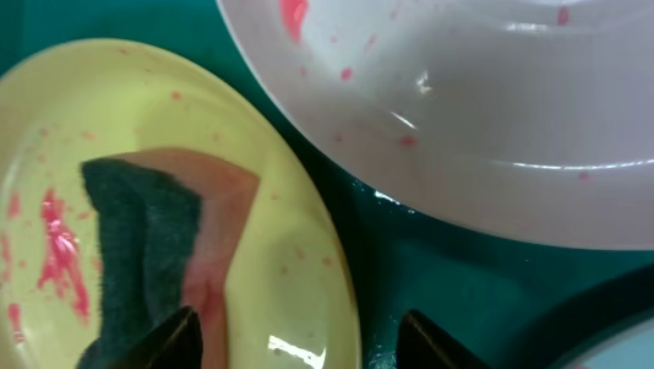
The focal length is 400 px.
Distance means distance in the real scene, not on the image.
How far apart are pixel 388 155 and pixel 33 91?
13.7 cm

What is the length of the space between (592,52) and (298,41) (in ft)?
0.26

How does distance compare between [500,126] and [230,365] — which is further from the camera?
[230,365]

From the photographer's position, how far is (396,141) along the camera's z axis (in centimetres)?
12.1

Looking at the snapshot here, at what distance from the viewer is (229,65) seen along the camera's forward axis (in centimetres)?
13.8

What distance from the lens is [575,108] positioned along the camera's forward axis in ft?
0.35

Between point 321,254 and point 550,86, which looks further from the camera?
point 321,254

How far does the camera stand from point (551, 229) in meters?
0.10

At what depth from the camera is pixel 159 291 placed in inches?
4.77

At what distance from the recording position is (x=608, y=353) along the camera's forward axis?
0.347ft

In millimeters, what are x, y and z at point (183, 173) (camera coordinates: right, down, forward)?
(-44, -3, 120)

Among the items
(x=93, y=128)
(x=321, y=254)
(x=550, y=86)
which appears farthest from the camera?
(x=93, y=128)

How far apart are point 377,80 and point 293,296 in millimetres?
77

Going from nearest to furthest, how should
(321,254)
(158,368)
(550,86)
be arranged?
1. (158,368)
2. (550,86)
3. (321,254)

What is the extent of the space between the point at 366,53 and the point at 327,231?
0.06 meters

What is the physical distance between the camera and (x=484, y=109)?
114mm

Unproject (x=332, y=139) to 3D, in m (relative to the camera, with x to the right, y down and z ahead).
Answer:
(0.001, -0.013, 0.113)

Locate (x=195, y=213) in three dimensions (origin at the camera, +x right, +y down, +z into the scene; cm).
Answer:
(-3.9, 0.9, 11.5)

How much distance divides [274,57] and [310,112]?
19mm

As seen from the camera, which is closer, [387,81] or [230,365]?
[387,81]

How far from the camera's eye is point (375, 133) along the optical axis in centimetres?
12.1

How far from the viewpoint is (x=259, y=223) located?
13.9 cm

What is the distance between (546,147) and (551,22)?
0.106 feet
